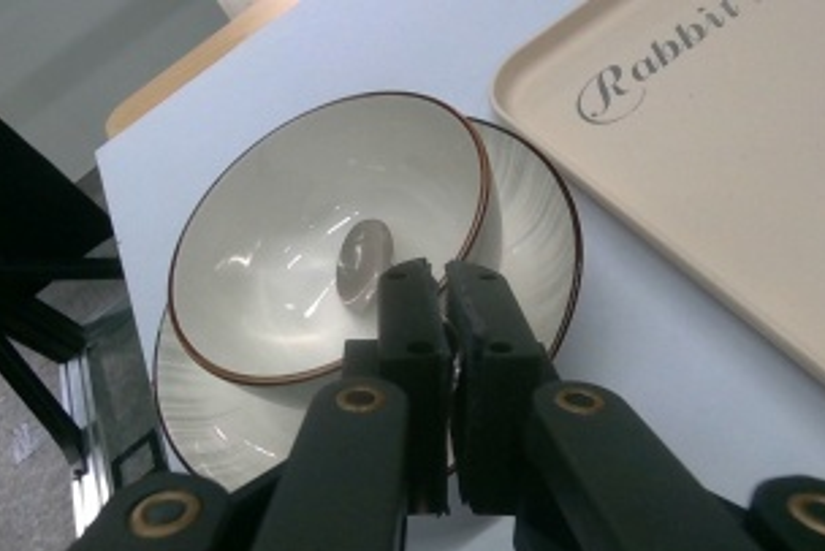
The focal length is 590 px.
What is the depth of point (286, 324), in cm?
22.0
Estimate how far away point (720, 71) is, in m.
0.248
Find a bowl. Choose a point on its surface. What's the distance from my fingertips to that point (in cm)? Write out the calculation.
Where the fingertips would meet: pixel (422, 300), depth ≈ 10.8 cm
Bowl: pixel (378, 158), depth ≈ 22.0 cm
Ahead = object depth - fingertip depth = 22.0 - 10.8 = 11.2 cm
Right of the fingertips ≈ -1.1 cm
Down from the fingertips ≈ -5.8 cm
Straight-line distance = √(ahead² + right² + down²) = √(11.2² + (-1.1)² + (-5.8)²) = 12.7 cm
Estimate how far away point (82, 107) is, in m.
1.671
